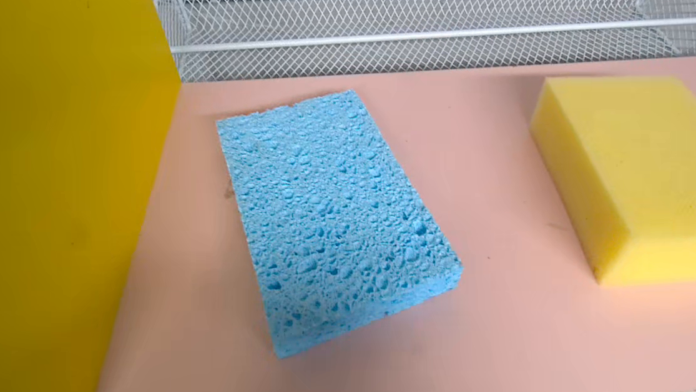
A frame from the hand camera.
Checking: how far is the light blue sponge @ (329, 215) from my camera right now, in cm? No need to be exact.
17cm
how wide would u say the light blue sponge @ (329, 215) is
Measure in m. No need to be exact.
0.07m
